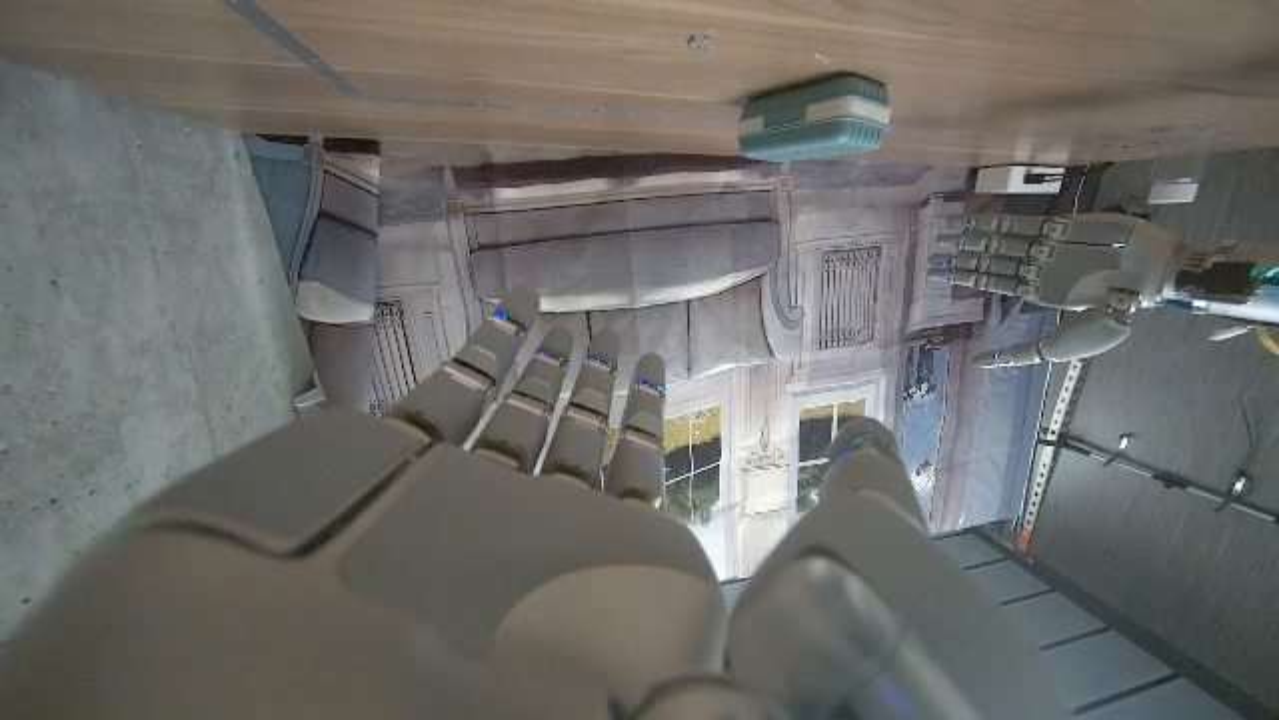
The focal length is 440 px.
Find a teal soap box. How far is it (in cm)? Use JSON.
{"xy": [824, 119], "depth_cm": 36.8}
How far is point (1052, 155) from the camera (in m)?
0.780
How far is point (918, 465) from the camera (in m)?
1.121
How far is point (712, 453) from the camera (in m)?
0.944
